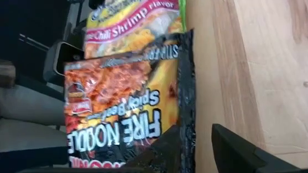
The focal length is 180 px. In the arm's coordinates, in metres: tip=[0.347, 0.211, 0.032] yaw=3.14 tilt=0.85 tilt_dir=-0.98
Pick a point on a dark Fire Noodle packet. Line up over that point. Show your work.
Dark Fire Noodle packet: pixel (122, 105)
Spot straight below the gripper: (201, 133)
Offset right in the image ≈ -0.055 m
Offset up in the image ≈ 0.023 m
Image right, in the arm's axes = (cos(yaw), sin(yaw)) = (cos(3.14), sin(3.14)) = (-1.000, 0.002)
Image up, in the arm's axes = (-sin(yaw), cos(yaw)) = (-0.002, -1.000)
Move = offset right · image right + offset up · image up = -0.055 · (-1.000, 0.002) + 0.023 · (-0.002, -1.000) = (0.055, -0.023) m
New position = tip + move = (0.347, 0.211) + (0.055, -0.023) = (0.402, 0.188) m
Distance to move = √(0.055² + (-0.023)²) = 0.060 m
Already lined up (within 0.02 m)? 0.060 ≥ 0.02, so no
